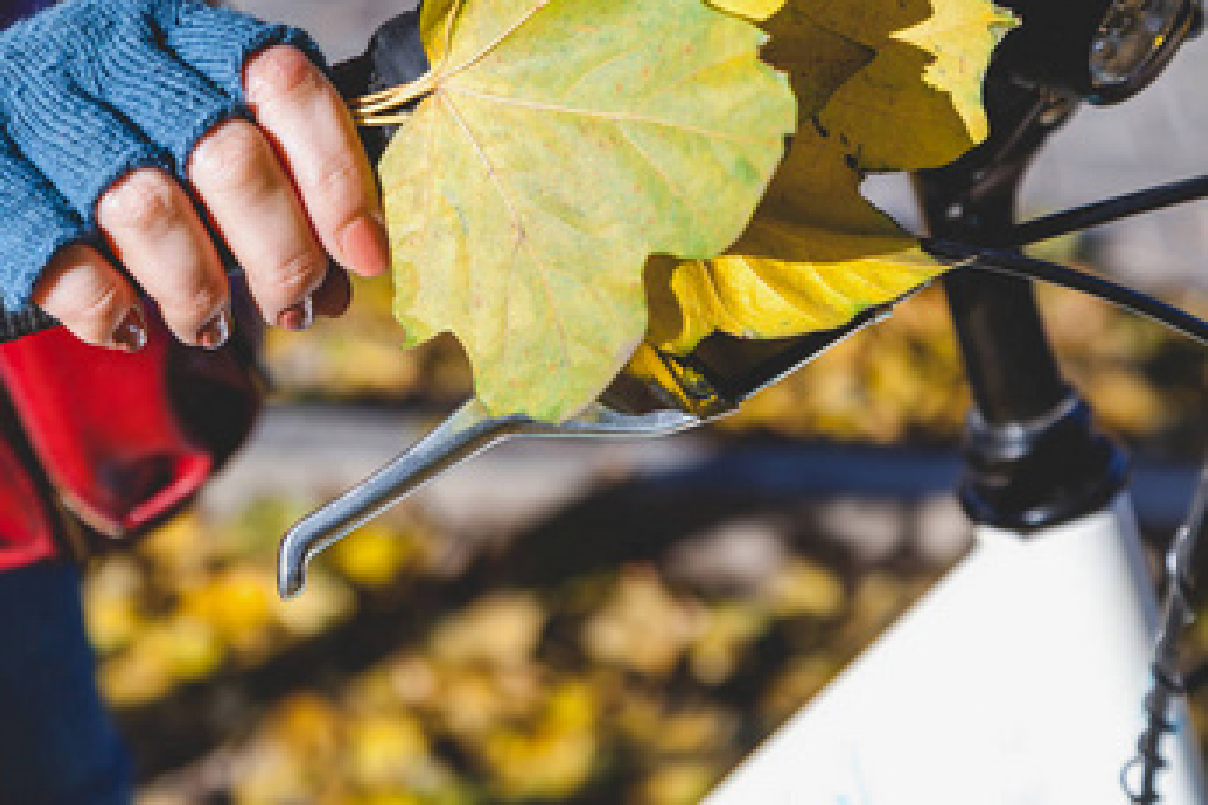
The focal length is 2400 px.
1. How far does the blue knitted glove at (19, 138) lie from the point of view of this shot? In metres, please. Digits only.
0.458
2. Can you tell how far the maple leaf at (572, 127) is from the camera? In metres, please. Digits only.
0.420
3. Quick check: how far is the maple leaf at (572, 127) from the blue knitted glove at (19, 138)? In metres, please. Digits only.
0.110
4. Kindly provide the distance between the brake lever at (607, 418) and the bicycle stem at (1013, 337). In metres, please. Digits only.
0.163
